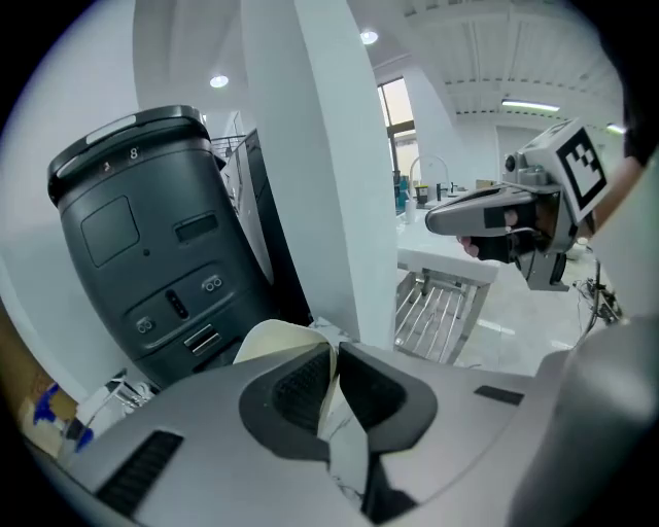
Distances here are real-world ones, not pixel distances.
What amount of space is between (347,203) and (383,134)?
21.8cm

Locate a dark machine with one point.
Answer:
[133,237]

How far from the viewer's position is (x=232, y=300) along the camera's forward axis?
0.431 m

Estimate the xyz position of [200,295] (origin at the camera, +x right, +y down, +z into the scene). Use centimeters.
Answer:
(-37.1, 8.8, 35.7)

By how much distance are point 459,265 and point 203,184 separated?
720 millimetres

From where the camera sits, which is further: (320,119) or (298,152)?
(298,152)

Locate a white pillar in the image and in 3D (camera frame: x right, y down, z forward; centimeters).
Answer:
(319, 154), at (-1.9, -17.4, 21.6)

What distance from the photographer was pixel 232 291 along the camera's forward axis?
1.411 ft

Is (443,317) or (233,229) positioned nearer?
(233,229)

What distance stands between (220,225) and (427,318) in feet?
3.929

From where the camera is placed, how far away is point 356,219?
0.894 ft

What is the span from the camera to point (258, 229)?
2.335 ft

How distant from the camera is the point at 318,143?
0.205 m

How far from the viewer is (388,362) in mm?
70

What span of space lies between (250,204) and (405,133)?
547.1 cm

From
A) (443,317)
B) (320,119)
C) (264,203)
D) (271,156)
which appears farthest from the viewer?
(443,317)

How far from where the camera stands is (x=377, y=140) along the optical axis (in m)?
0.271

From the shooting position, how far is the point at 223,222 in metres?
0.398

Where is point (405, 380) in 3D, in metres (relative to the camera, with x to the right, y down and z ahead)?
(0.032, 0.050, 0.054)
